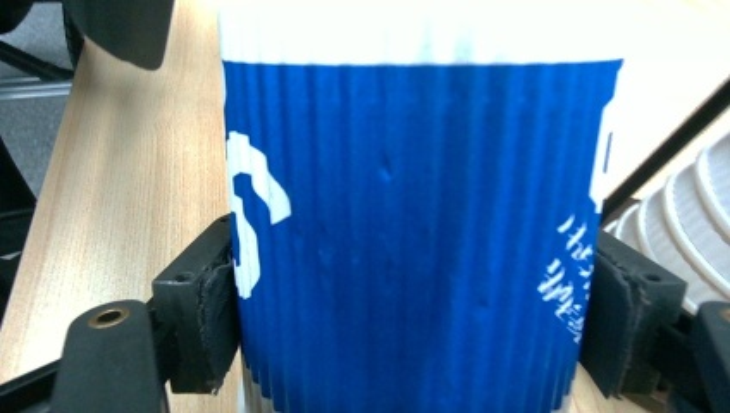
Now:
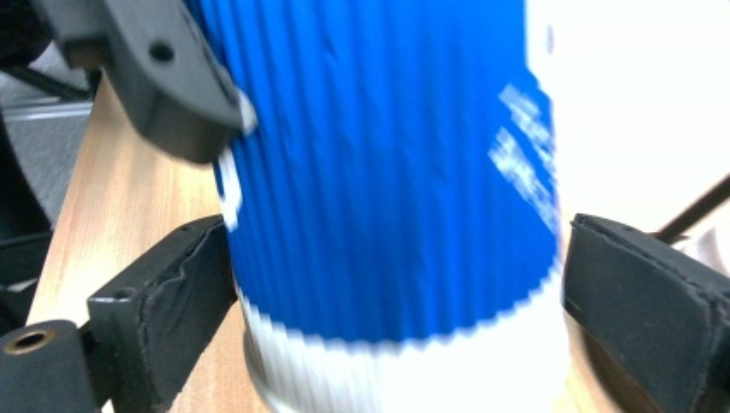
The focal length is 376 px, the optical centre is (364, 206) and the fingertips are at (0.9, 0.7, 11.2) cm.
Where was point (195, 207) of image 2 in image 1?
[179, 173]
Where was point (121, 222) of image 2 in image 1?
[105, 188]
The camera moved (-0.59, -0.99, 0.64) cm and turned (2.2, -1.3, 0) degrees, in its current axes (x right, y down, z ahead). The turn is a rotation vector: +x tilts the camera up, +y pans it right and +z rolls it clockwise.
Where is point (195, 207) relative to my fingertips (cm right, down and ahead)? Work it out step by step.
Match in image 1: (179, 173)
Lens distortion: small
Without the rotation = (179, 173) rotated by (-2.2, 1.3, 0) degrees = (190, 188)
Disparity in y = 188 − 207 = -19 px
Pixels from centre = 188 − 206 = -18 px
Depth = (focal length × move down − pixels from centre × move ahead) ÷ disparity = (376 × (-0.99) − (-18) × 0.64) ÷ (-19) = (-372.24 − (-11.52)) ÷ (-19) = -360.72 ÷ (-19) = 19.0 cm
Right of the camera = (x − centre x) × depth ÷ focal length = (195 − 364) × 19.0 ÷ 376 = -8.5 cm
Down from the camera = (y − centre y) × depth ÷ focal length = (207 − 206) × 19.0 ÷ 376 = 0.1 cm
From the fingertips = (right, down, depth) − fingertips = (-8.5, 0.1, 19.0) − (0.9, 0.7, 11.2) = (-9.4, -0.6, 7.8) cm
Between the fingers? no
